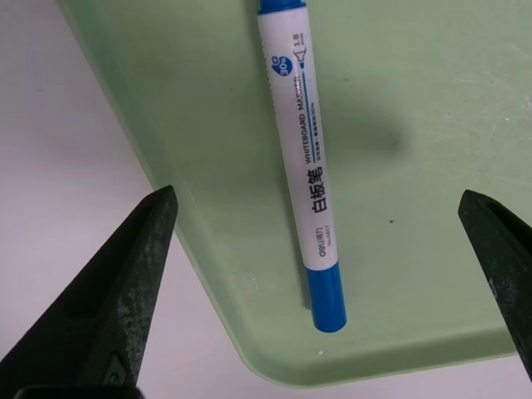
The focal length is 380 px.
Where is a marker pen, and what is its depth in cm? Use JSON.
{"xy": [281, 27], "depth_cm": 11.7}
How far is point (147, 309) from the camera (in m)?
0.096
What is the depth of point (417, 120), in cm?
14.6
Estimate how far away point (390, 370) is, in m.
0.206
